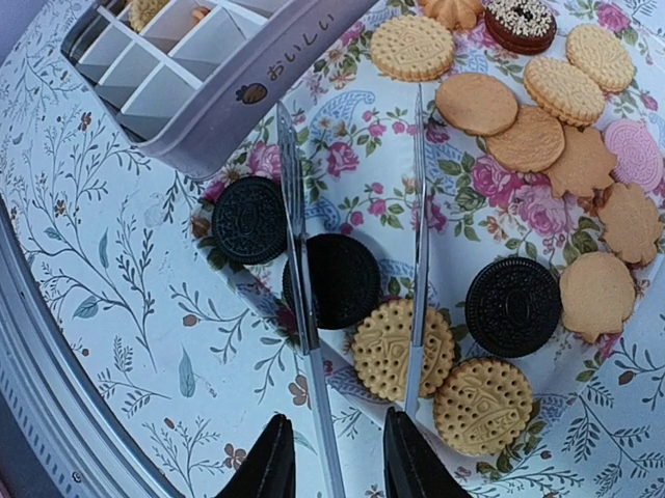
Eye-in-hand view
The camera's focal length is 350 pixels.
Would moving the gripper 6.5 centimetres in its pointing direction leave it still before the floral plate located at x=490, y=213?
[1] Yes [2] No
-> [1] Yes
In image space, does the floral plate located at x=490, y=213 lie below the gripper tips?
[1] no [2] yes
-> [1] no
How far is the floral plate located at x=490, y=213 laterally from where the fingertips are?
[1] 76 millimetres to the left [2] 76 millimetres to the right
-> [2] 76 millimetres to the right
